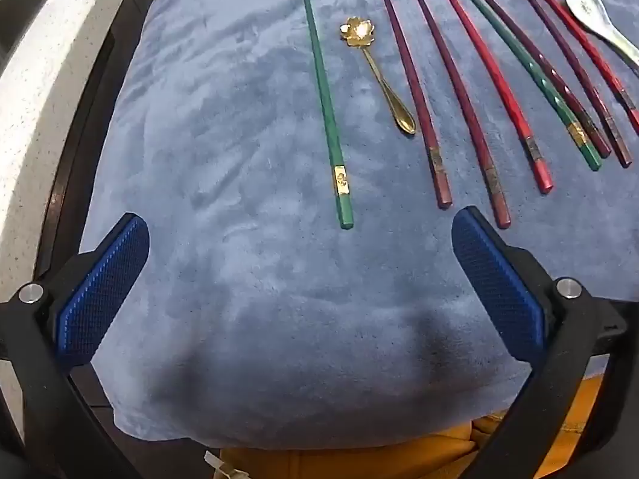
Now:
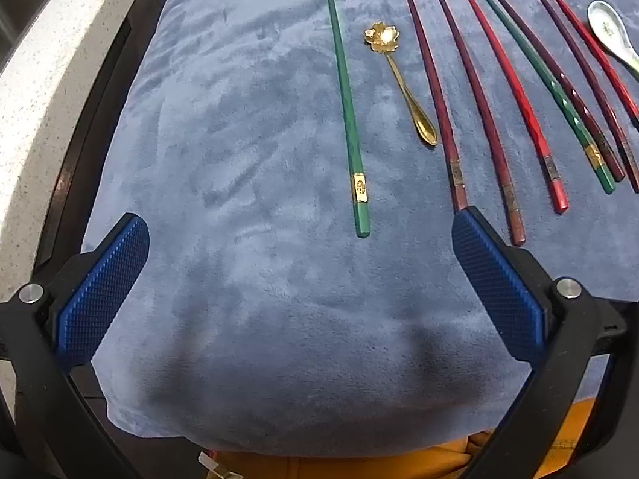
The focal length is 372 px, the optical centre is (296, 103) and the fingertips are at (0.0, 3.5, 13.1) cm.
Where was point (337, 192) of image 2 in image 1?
[319, 186]
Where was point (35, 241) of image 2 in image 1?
[33, 253]
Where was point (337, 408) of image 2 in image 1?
[330, 399]
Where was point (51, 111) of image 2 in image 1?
[41, 126]
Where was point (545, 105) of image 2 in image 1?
[525, 87]
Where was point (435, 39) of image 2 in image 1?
[411, 30]
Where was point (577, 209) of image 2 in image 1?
[563, 187]
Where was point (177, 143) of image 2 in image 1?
[163, 149]
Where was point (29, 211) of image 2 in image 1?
[25, 225]
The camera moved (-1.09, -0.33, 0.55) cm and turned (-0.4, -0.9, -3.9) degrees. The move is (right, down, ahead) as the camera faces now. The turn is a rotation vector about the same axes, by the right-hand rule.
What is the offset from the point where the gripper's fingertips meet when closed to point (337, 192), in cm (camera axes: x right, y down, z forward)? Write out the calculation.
Same point in image 1: (319, 186)
Lens distortion: small
Without the rotation = (319, 186) rotated by (0.4, 0.9, 3.9) degrees = (319, 185)
Parallax in x = 319 - 337 = -18 px
Pixels from centre = 319 - 296 = 23 px
Depth = (focal length * move right - pixels from centre * move ahead) / parallax = (372 * (-1.09) - 23 * 0.55) / (-18) = (-405.48 - 12.65) / (-18) = -418.13 / (-18) = 23.2 cm
Right of the camera ~ 2.6 cm
Down from the camera ~ 5.7 cm
Offset = (right, down, depth) - fingertips = (2.6, 5.7, 23.2) - (0.0, 3.5, 13.1) = (2.6, 2.2, 10.1) cm
Between the fingers? no
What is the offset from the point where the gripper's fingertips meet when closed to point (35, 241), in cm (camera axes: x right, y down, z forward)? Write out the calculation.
Same point in image 1: (33, 253)
Lens distortion: too large to triangulate
Estimated depth ~ 21.5 cm
Right of the camera ~ -19.7 cm
Down from the camera ~ 10.4 cm
Offset = (right, down, depth) - fingertips = (-19.7, 10.4, 21.5) - (0.0, 3.5, 13.1) = (-19.7, 6.9, 8.4) cm
Between the fingers? no
